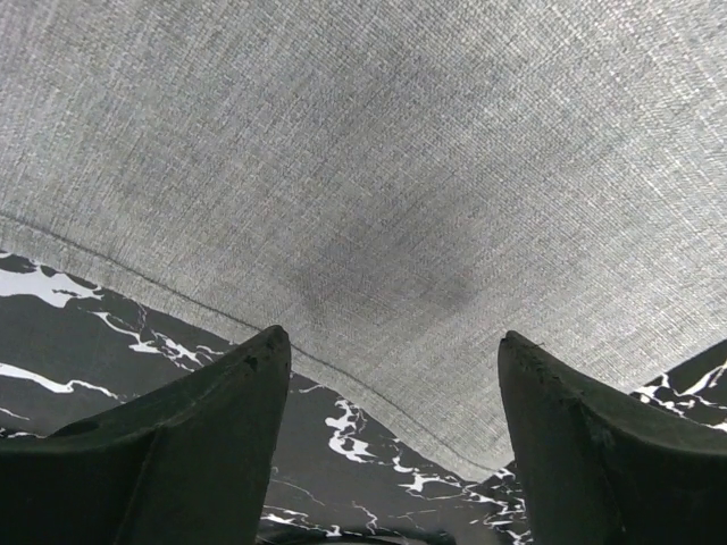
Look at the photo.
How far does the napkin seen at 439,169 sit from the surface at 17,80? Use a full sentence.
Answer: A string stretched from the surface at 17,80 to the napkin seen at 439,169 would measure 4.1 in.
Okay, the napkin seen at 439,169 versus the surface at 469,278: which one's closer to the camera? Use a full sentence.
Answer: The nearer to the camera, of the napkin seen at 439,169 and the surface at 469,278, is the napkin seen at 439,169.
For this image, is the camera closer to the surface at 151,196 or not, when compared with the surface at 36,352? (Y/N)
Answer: Y.
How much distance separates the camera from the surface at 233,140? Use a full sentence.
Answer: The z-distance from the camera to the surface at 233,140 is 5.1 in.
